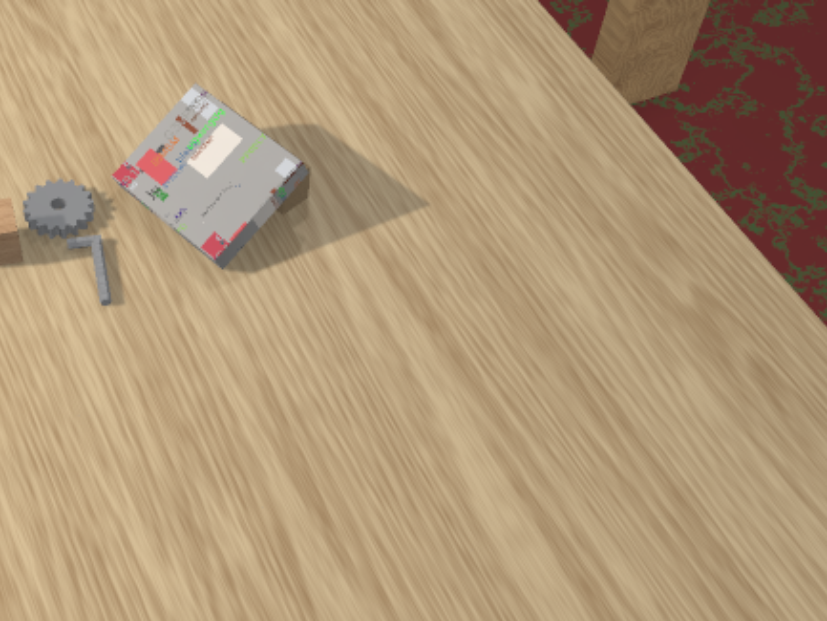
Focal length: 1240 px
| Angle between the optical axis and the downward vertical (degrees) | 39 degrees |
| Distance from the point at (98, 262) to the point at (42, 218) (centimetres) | 6.4 cm |
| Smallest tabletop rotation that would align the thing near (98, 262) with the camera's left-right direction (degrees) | 75 degrees |
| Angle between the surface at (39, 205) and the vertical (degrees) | 88 degrees |
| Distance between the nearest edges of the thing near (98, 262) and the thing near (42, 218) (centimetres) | 0.5 cm |
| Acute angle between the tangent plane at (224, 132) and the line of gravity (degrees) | 65 degrees |
